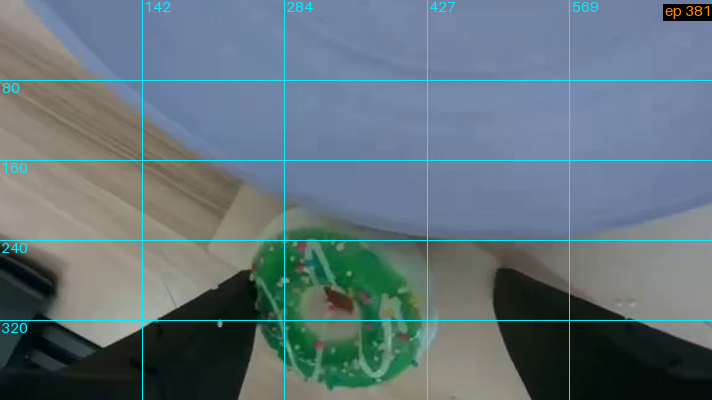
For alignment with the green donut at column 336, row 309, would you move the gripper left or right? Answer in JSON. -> {"answer": "left"}
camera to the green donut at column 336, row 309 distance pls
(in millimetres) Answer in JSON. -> {"answer_mm": 97}
